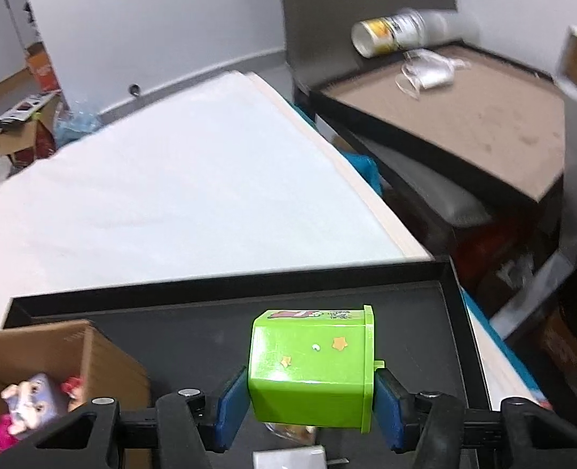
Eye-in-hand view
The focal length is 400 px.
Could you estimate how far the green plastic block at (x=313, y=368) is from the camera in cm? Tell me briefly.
About 12.0cm.
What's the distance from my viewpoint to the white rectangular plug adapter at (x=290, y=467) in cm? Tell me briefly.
The white rectangular plug adapter at (x=290, y=467) sits about 22.1cm away.
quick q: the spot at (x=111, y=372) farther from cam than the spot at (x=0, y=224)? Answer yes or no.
No
